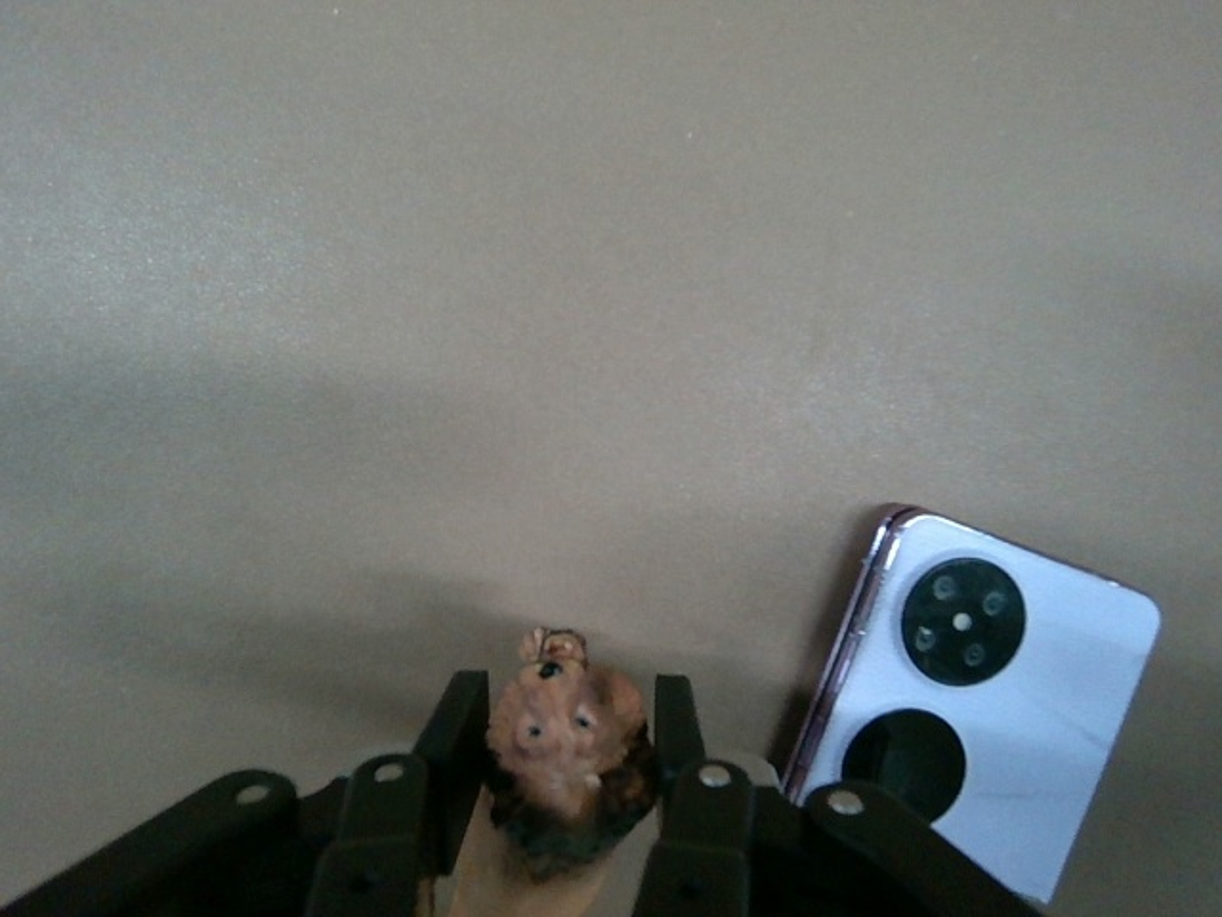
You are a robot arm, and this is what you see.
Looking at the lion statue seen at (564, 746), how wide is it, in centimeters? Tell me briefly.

The lion statue seen at (564, 746) is roughly 2.9 cm across.

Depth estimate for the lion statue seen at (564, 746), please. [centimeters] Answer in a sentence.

From the viewpoint of this photo, the lion statue seen at (564, 746) is 12.5 cm away.

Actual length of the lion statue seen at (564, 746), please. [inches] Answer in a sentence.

Based on the photo, the length of the lion statue seen at (564, 746) is estimated at 1.6 in.

